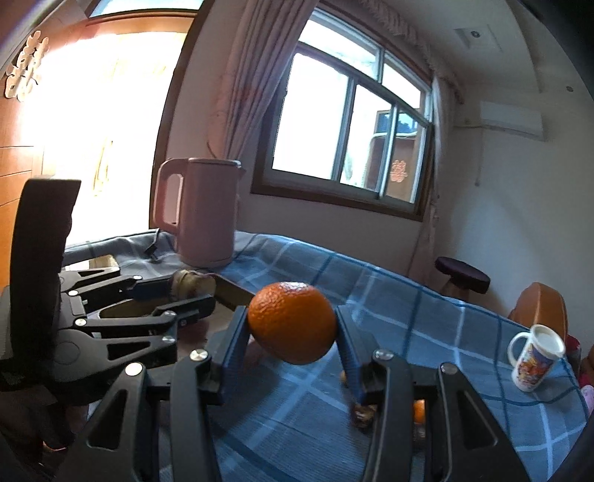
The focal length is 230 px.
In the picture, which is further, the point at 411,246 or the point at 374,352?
the point at 411,246

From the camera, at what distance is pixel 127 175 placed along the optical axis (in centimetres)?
95.4

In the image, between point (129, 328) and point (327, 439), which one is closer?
point (129, 328)

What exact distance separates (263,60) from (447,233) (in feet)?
7.972

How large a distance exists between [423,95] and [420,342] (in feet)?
8.893

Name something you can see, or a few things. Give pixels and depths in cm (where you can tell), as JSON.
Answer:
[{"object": "stub", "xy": [189, 284], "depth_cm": 16.5}, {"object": "white printed mug", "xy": [535, 356]}, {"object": "box", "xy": [234, 293], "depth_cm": 33.0}, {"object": "kettle", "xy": [208, 211], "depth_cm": 43.7}, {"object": "cloth", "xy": [390, 308], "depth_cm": 38.2}]

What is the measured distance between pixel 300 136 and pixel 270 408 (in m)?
1.460

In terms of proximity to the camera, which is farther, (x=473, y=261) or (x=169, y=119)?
(x=473, y=261)

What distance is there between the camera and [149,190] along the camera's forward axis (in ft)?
3.341

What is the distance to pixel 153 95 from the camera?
0.820m

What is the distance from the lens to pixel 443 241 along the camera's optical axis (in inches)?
85.78

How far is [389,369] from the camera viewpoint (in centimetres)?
6.6

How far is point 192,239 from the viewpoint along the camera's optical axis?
446 mm

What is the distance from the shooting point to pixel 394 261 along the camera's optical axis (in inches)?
84.32

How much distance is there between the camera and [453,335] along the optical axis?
1.041 feet

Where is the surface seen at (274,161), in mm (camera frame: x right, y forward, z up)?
(-93, 1309, 568)

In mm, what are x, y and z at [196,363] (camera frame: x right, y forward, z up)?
(-33, 69, -39)

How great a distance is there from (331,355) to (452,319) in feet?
0.865
